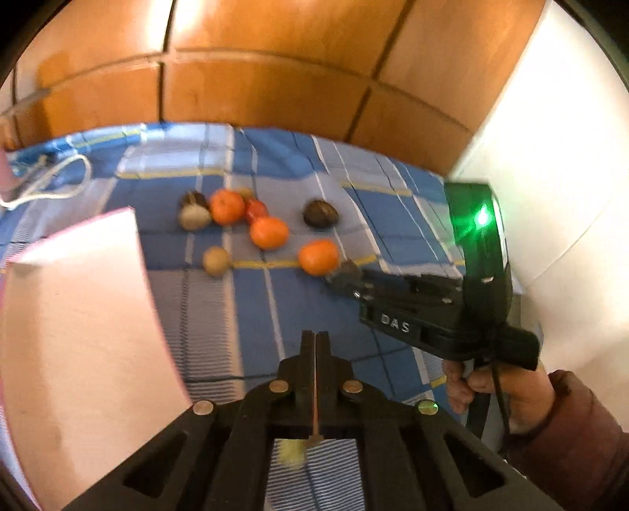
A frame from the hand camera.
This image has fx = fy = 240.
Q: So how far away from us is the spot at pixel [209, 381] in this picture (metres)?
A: About 0.156 m.
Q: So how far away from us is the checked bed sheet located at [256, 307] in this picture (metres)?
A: About 0.206 m.
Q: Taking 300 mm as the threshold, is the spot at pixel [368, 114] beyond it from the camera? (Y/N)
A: Y.
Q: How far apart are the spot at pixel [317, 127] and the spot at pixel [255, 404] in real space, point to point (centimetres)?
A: About 49.2 cm.
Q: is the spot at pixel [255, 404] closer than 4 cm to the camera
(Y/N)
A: N.
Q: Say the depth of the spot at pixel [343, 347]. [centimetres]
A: About 20.6 cm.
